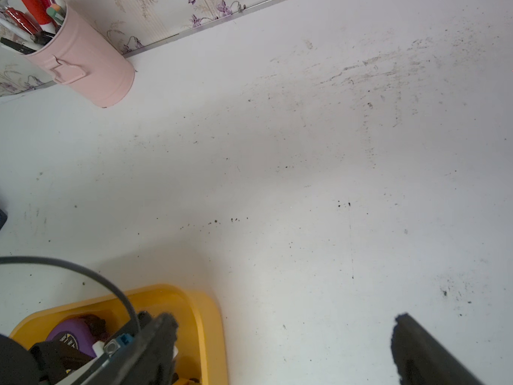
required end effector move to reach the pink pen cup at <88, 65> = left 0.284 meters; up 0.069 meters; forward 0.340 meters
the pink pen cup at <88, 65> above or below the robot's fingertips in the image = above
